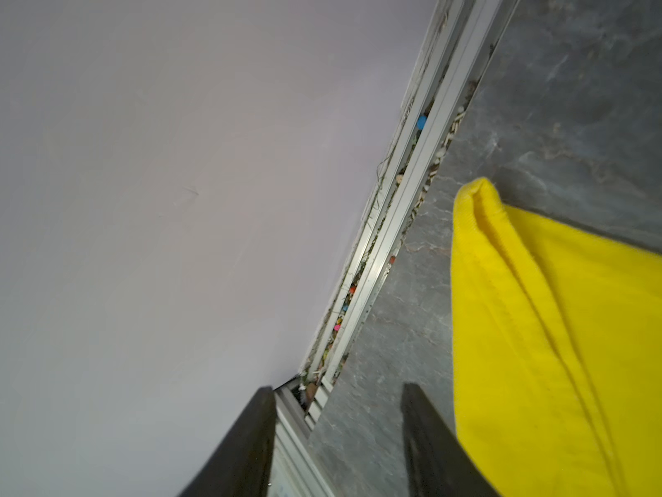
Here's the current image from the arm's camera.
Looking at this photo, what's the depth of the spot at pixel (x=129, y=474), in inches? 11.2in
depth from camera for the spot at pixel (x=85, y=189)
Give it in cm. 13.3cm
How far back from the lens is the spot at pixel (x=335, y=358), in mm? 317mm
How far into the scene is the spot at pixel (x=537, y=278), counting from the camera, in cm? 15.5cm
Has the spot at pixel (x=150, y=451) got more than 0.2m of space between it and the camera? Yes
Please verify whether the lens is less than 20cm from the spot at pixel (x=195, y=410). No
